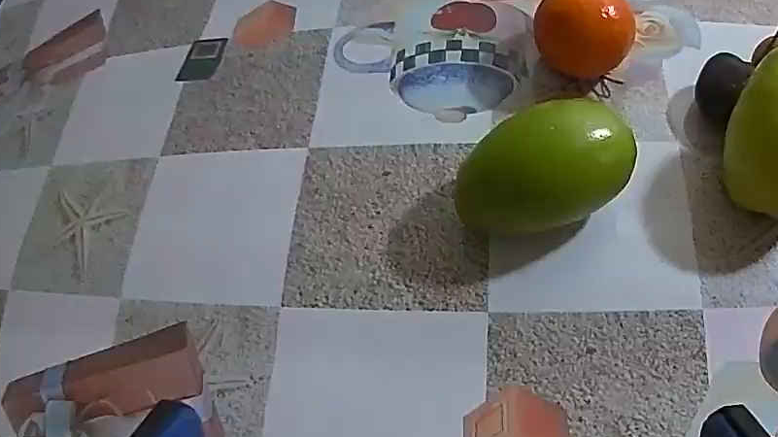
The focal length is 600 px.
I want a half-size crop that includes the green mango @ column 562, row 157. Which half do I discard, left or right?
=> Left.
Suppose a toy car drives from the green mango straight to the photo's right side. Does it have to cross the middle of the photo?
=> No.
